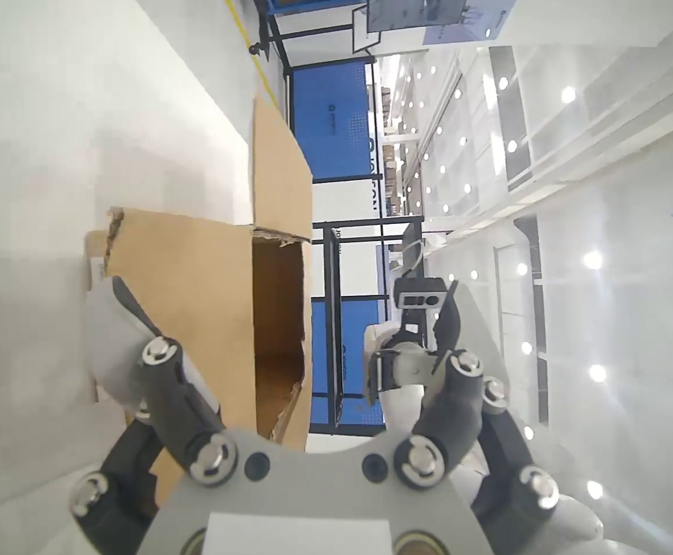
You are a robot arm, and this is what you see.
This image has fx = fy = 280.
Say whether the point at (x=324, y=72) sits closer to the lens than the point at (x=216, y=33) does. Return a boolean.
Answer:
False
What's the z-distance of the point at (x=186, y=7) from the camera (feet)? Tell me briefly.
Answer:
About 4.4 ft from the camera.
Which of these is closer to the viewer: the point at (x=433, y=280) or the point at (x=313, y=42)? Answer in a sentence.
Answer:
The point at (x=433, y=280) is nearer the lens.
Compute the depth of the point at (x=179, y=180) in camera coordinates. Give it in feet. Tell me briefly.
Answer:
Estimated at 1.2 ft.
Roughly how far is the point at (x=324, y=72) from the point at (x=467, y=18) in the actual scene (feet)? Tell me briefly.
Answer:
Around 5.3 ft.
